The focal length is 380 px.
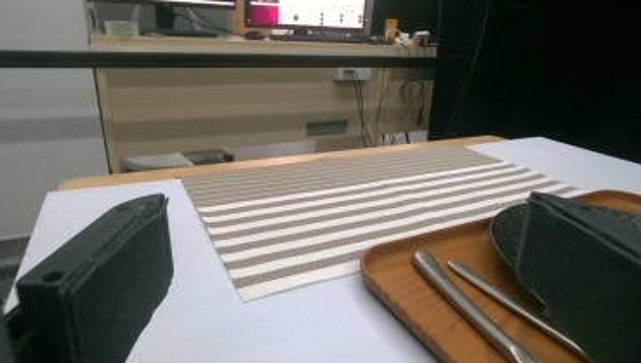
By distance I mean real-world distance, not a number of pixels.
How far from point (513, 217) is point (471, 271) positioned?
0.285ft

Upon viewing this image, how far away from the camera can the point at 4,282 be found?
1188 millimetres

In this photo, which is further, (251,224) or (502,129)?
(502,129)

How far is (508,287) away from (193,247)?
0.791ft

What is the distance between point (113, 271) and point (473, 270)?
28.1 cm

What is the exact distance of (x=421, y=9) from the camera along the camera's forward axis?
6.651ft

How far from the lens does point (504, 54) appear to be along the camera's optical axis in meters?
1.534

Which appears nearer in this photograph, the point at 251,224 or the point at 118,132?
the point at 251,224

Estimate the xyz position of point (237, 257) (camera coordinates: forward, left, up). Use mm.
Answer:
(292, 65, -60)

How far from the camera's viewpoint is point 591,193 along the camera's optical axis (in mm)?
433

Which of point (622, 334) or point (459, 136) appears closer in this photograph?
point (622, 334)

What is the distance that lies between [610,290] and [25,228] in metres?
1.574

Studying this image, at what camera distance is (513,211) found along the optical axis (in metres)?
0.352

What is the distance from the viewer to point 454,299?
252 mm

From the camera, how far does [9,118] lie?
1.108 metres

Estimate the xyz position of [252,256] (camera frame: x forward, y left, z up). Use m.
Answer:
(0.297, 0.054, -0.059)

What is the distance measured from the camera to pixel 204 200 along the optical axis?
15.14 inches

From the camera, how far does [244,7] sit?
168.7 centimetres

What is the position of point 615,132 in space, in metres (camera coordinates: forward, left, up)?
(1.171, -0.888, 0.146)

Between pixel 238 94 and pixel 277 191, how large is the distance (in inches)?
45.05

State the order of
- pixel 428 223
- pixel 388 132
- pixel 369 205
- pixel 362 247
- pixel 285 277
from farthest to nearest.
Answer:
pixel 388 132
pixel 369 205
pixel 428 223
pixel 362 247
pixel 285 277

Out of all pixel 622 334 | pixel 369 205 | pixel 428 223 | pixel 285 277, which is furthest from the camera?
pixel 369 205

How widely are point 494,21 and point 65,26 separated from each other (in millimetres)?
1494
